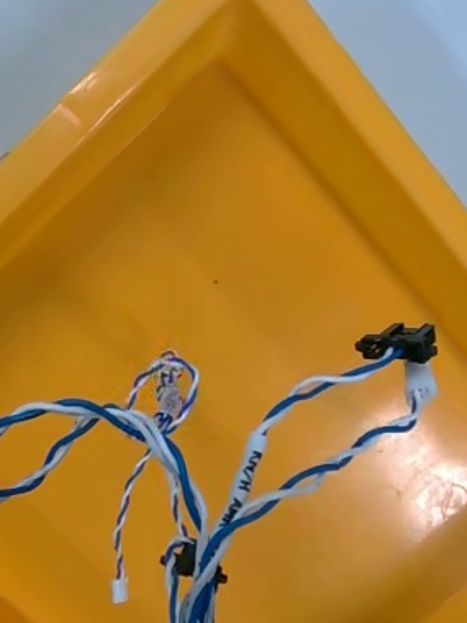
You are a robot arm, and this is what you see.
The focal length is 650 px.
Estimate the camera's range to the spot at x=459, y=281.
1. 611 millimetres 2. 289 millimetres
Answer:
2
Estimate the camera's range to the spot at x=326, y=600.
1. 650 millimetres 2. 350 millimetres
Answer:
2
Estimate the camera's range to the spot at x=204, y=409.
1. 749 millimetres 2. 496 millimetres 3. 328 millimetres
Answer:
3
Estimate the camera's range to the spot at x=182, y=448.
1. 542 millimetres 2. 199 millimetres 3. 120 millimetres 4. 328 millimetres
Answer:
4
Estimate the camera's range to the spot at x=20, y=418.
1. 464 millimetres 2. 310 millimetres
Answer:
2
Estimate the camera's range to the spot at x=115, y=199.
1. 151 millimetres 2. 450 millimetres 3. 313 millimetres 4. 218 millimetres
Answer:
3
